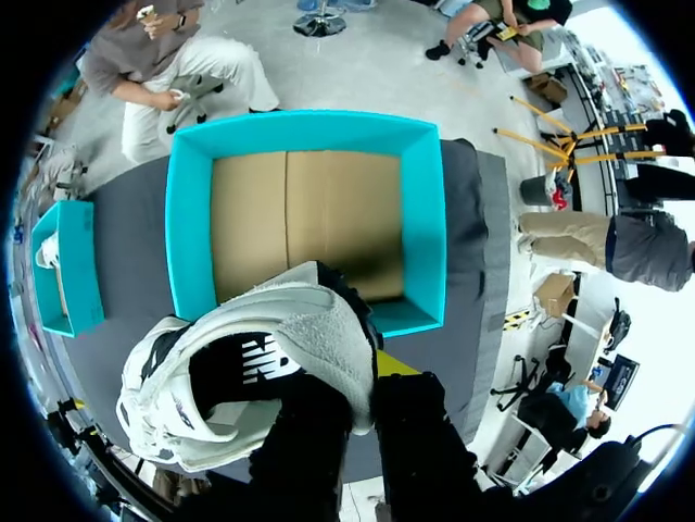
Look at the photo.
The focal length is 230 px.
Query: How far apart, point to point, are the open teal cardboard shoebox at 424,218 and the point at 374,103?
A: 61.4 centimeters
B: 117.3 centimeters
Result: B: 117.3 centimeters
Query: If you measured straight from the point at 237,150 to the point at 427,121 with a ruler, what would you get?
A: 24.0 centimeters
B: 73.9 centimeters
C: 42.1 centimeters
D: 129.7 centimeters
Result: D: 129.7 centimeters
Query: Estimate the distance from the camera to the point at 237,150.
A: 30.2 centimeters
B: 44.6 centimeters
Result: A: 30.2 centimeters
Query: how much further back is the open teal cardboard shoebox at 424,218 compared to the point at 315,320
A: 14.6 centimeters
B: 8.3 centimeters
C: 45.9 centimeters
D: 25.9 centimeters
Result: D: 25.9 centimeters
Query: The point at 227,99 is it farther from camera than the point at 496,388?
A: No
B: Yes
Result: A: No
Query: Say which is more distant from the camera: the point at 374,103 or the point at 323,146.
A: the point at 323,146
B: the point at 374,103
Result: B: the point at 374,103
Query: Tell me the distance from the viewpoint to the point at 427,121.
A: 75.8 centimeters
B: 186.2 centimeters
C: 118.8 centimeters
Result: C: 118.8 centimeters
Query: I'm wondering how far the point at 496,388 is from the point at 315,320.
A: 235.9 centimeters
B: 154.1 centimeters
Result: A: 235.9 centimeters
